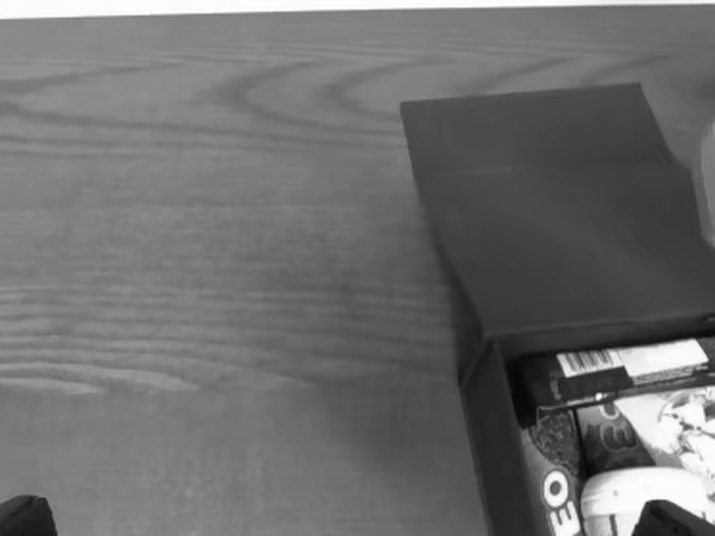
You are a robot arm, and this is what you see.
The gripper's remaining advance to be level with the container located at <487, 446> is 0.21 metres.
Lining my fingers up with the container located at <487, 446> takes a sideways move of 0.09 metres to the right.
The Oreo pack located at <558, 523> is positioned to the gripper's right.
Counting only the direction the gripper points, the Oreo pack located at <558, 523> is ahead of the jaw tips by 0.17 metres.
